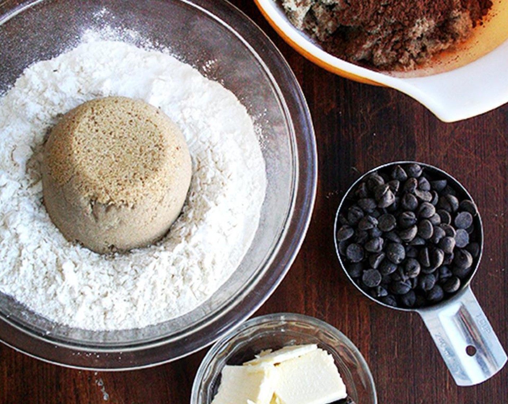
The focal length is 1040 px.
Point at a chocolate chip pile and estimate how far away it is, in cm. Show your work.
Pixel: (408, 236)
Opposite edges: (356, 187), (459, 286)
Apparent span = √((459 − 356)² + (286 − 187)²) = 143 px
Real span ≈ 8.2 cm
Distance = focal length × real span / apparent span = 1040 × 8.2 / 143 = 59.6 cm
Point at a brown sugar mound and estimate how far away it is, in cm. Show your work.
Pixel: (115, 174)
Opposite edges: (95, 250), (134, 99)
Apparent span = √((134 − 95)² + (250 − 99)²) = 156 px
Real span ≈ 7.9 cm
Distance = focal length × real span / apparent span = 1040 × 7.9 / 156 = 52.7 cm
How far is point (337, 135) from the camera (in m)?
0.613
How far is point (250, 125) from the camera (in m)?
0.565
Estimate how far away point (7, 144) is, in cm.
53.2
